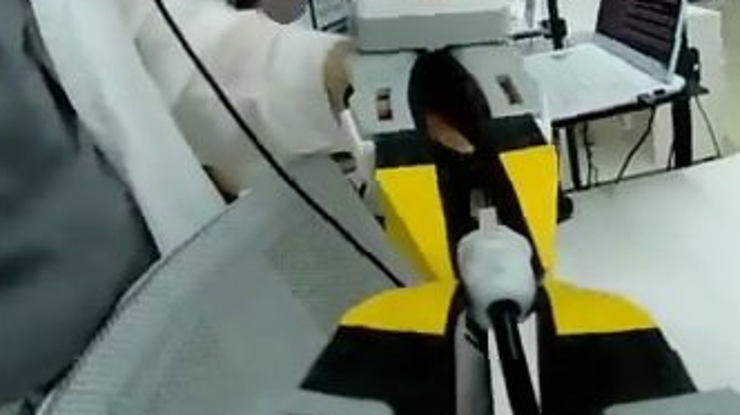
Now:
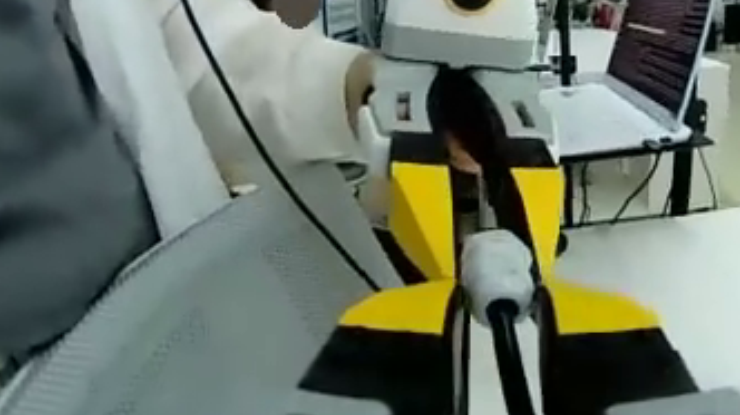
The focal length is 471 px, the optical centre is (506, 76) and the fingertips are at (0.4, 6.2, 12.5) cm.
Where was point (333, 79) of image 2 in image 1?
[311, 72]
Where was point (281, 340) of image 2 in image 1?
[289, 336]
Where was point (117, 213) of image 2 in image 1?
[110, 239]
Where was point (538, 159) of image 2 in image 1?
[526, 138]
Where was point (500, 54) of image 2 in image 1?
[476, 29]
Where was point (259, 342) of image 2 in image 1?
[268, 340]
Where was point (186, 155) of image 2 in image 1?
[176, 168]
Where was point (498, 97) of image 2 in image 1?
[481, 74]
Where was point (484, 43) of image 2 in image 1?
[457, 20]
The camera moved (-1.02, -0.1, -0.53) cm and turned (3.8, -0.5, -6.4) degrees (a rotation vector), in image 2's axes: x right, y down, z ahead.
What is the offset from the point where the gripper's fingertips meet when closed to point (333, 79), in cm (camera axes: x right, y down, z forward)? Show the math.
In image 1: (311, 72)
Lens distortion: too large to triangulate
Depth by eye ≈ 32.4 cm
Right of the camera ≈ -12.5 cm
Down from the camera ≈ 0.2 cm
From the fingertips = (right, down, depth) - fingertips = (-12.5, 0.2, 32.4) - (0.4, 6.2, 12.5) = (-12.9, -6.0, 19.9) cm
Is that point where the fingertips would close? no
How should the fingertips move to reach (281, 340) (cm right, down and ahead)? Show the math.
In image 1: (289, 336)
Lens distortion: too large to triangulate
Depth by eye ≈ 22.8 cm
Right of the camera ≈ -13.6 cm
Down from the camera ≈ 16.0 cm
From the fingertips = (right, down, depth) - fingertips = (-13.6, 16.0, 22.8) - (0.4, 6.2, 12.5) = (-14.0, 9.8, 10.3) cm
Is that point where the fingertips would close? no
